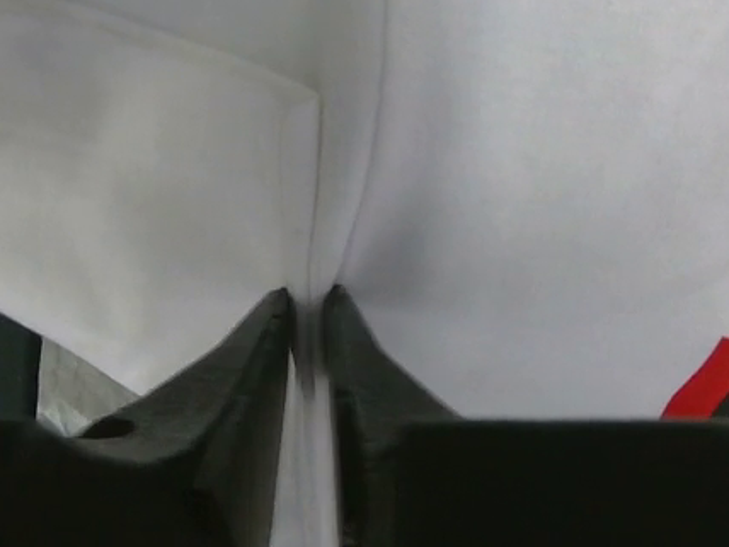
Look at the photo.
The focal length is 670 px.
How far away does the point at x=266, y=500 sit from the point where this was shot? Measure in centimetres. No need to be exact.
Answer: 12
I'm trying to figure out how much farther back the point at x=717, y=408 is than the point at x=726, y=212. Any idea? Measure in centimetres. No need to be exact.
Answer: 2
How far from the point at x=41, y=234 is the t-shirt seen at x=590, y=79? Measure in centimetres. No need to be exact.
Answer: 13
Say whether the t-shirt seen at x=590, y=79 is located less than 20 centimeters from the camera that shot this.
Answer: yes
